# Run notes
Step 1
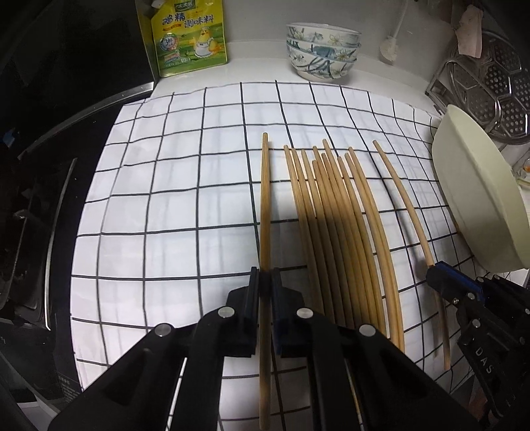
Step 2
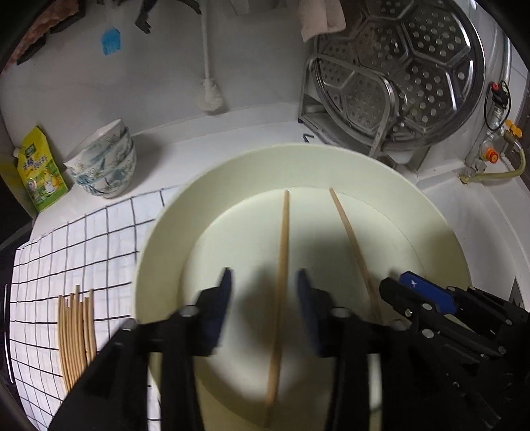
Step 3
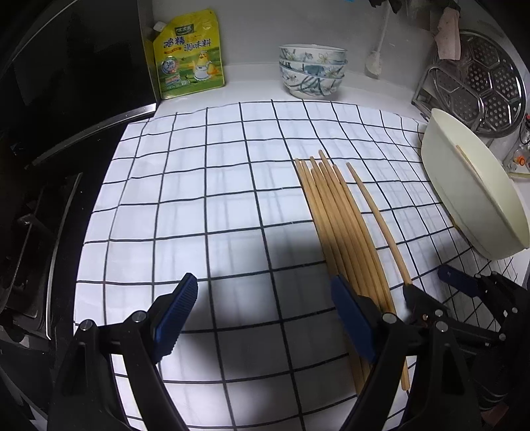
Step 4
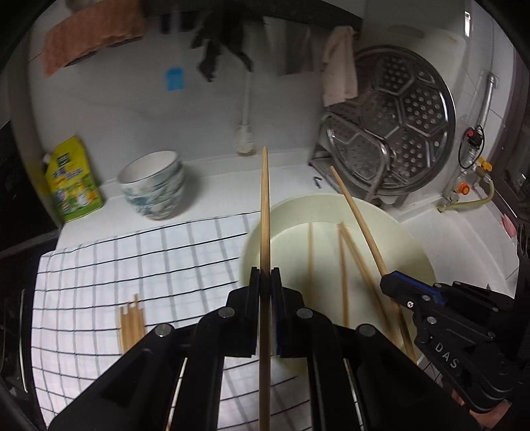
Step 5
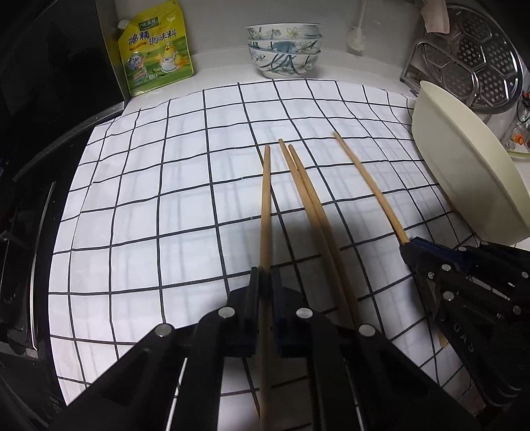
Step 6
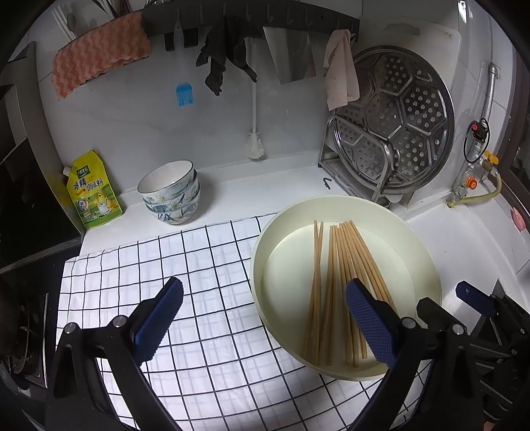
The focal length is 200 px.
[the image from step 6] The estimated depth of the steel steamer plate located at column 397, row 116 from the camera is 28 cm.
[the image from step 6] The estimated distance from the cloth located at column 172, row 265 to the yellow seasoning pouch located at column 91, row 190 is 29 cm.
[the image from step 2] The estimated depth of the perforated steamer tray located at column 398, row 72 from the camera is 17 cm.
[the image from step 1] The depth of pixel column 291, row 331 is 7 cm.
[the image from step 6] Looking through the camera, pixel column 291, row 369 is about 22 cm away.
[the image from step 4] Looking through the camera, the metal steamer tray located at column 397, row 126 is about 28 cm away.
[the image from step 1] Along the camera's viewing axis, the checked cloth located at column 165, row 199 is 17 cm out.
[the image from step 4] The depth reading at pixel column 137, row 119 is 31 cm.
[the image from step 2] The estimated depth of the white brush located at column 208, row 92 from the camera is 30 cm.
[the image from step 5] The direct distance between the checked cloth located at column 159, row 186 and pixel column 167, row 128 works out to 9 cm.
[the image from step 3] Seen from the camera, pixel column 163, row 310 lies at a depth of 8 cm.
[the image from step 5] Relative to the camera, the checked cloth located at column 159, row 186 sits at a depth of 16 cm.
